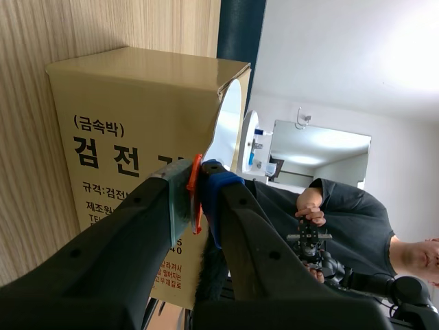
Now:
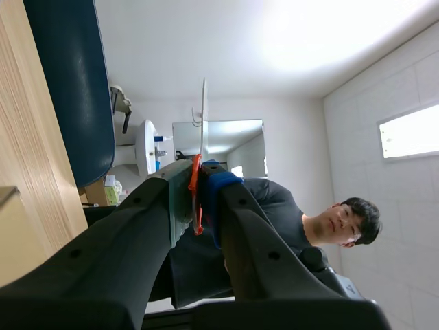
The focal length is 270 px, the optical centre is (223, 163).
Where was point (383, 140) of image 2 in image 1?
out of view
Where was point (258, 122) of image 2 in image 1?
[367, 138]
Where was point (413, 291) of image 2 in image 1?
out of view
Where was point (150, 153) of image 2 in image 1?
[248, 143]
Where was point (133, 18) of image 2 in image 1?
[272, 9]
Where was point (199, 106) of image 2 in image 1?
[305, 109]
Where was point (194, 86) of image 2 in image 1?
[308, 88]
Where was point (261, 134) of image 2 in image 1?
[365, 153]
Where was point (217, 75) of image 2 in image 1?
[335, 80]
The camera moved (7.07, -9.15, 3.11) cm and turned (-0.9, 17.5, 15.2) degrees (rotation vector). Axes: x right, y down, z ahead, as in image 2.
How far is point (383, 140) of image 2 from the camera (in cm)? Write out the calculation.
Same point in image 1: out of view, so can't triangulate
Estimated depth: about 209.9 cm
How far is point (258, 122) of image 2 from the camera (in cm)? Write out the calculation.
Same point in image 1: (367, 138)
Lens distortion: small
With the camera's turn undone = (367, 138) rotated by (0.9, -17.5, -15.2) degrees = (264, 113)
Shift in y = 113 - 122 = -9 px, too small to triangulate
Estimated depth: about 285.0 cm
